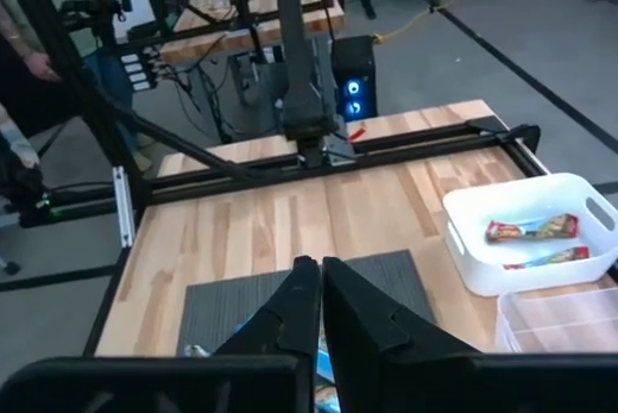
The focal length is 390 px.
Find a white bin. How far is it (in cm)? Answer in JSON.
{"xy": [549, 195], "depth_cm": 55.8}
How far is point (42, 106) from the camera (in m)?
3.05
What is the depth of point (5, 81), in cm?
278.2
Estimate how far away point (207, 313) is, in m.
0.58
